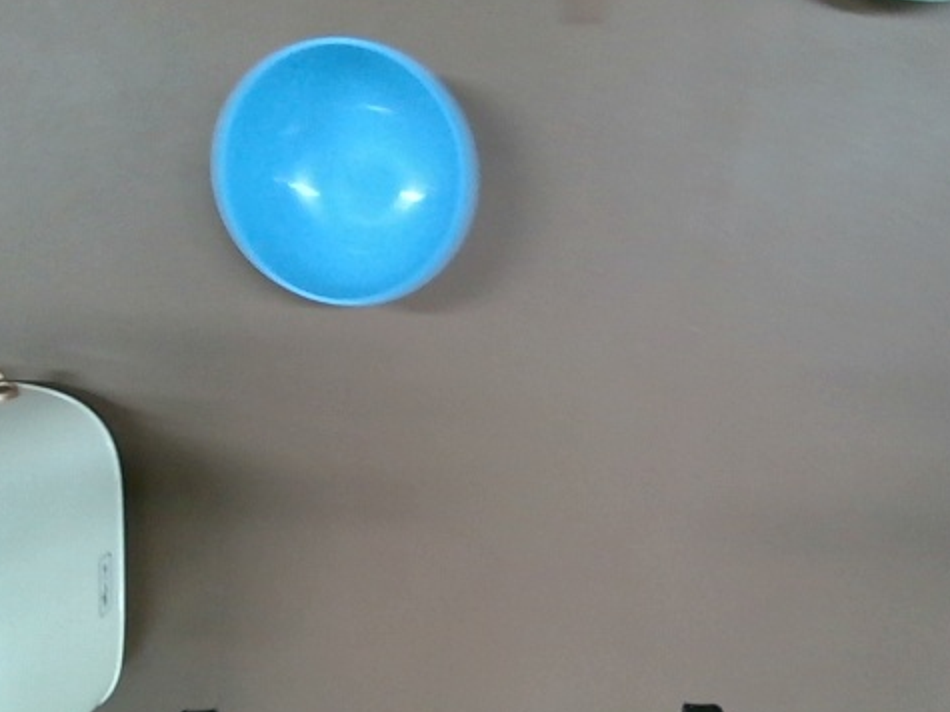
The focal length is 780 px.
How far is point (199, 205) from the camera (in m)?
0.462
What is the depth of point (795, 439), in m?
0.499
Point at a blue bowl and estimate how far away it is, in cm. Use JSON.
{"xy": [345, 151], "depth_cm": 44.6}
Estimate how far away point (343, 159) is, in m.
0.447
